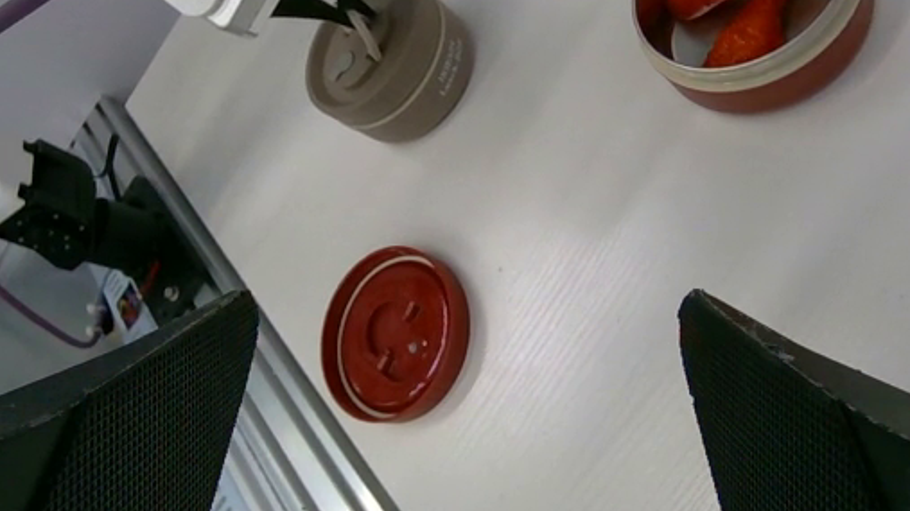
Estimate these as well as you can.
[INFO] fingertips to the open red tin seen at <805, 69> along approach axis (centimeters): 19
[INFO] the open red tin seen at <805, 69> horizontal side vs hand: right
